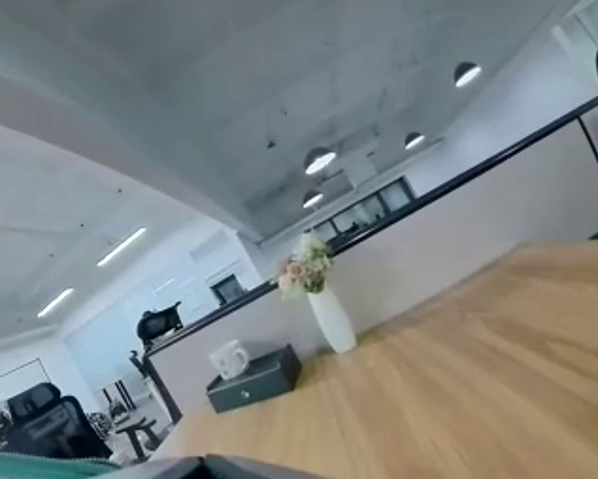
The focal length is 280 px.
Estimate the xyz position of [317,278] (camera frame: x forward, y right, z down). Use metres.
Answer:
(0.704, 0.047, 0.091)

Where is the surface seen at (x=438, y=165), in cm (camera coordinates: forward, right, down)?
(684.1, 322.0, -176.4)

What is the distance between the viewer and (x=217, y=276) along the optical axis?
5.013 meters

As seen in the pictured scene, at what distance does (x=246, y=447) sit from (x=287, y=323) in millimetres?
405

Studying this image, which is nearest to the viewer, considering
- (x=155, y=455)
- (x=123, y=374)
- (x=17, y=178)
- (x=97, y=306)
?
(x=155, y=455)

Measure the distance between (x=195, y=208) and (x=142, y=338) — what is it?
2.110 meters

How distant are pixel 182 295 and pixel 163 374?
432.8cm

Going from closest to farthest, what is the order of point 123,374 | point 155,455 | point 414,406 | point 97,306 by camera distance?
point 414,406
point 155,455
point 123,374
point 97,306

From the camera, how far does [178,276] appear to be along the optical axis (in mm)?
4873

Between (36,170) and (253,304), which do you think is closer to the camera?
(253,304)

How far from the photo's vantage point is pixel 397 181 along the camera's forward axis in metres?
6.859

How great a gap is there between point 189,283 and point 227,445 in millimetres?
4782

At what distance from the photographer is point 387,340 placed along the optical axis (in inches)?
26.63

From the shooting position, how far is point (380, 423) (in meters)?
0.372

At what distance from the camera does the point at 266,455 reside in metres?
0.387

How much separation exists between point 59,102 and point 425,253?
59.55 inches

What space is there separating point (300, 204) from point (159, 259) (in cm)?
323.6

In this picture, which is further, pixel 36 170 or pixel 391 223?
pixel 36 170

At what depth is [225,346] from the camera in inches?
29.61

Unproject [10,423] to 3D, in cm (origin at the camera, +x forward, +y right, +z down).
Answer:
(76.7, -148.2, 91.5)

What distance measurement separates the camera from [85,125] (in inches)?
45.45

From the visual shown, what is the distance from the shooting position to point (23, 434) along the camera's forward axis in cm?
78.0

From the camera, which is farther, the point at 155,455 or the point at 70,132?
the point at 70,132
